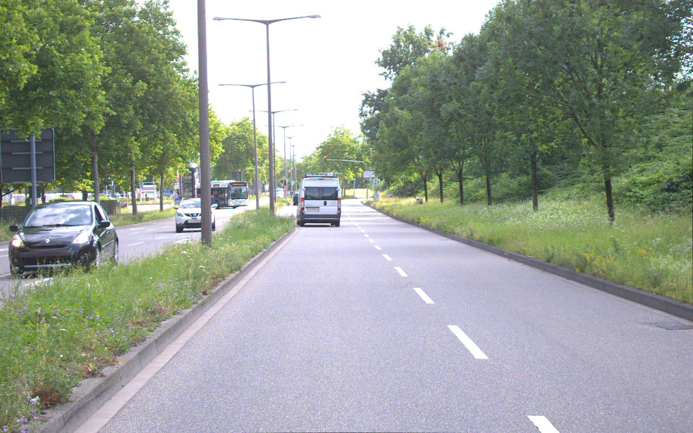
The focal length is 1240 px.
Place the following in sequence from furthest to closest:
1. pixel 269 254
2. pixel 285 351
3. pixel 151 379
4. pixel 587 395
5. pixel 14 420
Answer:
pixel 269 254 → pixel 285 351 → pixel 151 379 → pixel 587 395 → pixel 14 420

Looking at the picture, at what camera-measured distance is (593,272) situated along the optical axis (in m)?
22.3

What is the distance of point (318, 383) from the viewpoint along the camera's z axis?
1008cm

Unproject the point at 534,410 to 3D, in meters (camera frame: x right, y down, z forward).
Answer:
(1.38, 1.43, 8.97)

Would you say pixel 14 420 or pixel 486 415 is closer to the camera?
pixel 14 420

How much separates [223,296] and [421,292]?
425cm

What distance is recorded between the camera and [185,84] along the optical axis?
7742 cm

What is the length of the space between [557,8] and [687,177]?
819cm

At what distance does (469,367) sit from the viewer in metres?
11.2

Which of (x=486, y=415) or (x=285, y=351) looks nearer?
(x=486, y=415)

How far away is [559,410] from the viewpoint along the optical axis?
351 inches

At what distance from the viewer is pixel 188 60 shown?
7984 centimetres

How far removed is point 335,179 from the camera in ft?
205

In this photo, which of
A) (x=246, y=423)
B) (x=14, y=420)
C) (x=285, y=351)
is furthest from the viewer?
(x=285, y=351)

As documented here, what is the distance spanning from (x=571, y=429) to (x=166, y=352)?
15.4 ft

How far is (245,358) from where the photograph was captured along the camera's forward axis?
11.6m

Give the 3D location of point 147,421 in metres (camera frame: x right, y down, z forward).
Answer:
(-1.34, 1.42, 8.41)

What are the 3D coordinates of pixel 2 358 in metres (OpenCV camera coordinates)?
(-2.50, 1.06, 9.03)

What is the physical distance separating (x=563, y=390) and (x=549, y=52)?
32.9m

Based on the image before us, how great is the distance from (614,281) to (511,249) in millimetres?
11760

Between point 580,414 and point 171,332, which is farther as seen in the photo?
point 171,332

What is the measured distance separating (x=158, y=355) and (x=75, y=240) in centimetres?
1419

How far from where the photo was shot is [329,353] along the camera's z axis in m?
12.0
